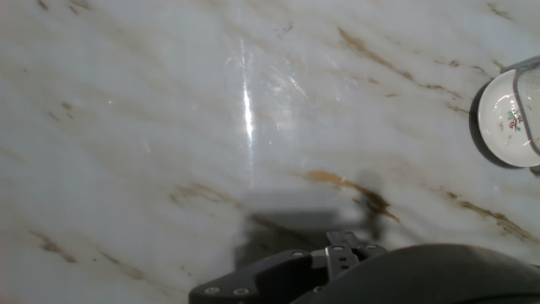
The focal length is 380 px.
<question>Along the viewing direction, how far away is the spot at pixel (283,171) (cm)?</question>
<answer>40.4 cm</answer>
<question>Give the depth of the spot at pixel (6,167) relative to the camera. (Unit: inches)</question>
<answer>15.4 in</answer>
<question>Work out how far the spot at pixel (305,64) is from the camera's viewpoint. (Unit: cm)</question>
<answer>40.6 cm</answer>
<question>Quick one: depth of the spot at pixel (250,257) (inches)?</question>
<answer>15.8 in</answer>
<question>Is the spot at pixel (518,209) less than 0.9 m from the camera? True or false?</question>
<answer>True</answer>
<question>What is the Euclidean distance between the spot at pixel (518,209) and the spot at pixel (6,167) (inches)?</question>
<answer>21.3 in</answer>
